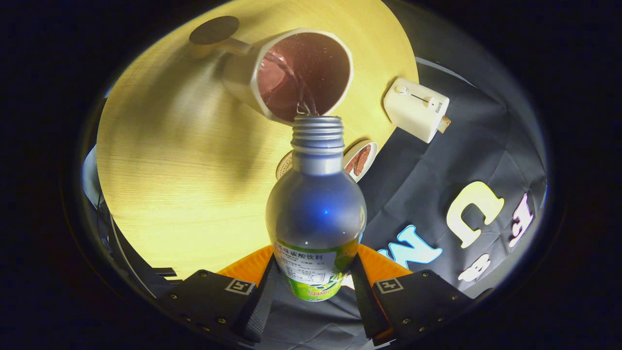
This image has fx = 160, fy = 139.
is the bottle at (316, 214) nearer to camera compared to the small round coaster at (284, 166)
yep
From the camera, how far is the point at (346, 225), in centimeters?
8.1 cm
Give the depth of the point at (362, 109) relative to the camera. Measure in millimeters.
366 mm
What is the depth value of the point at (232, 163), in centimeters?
25.7 cm
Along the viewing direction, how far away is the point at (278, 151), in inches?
12.1 in
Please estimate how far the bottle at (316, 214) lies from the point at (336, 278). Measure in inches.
3.0 in
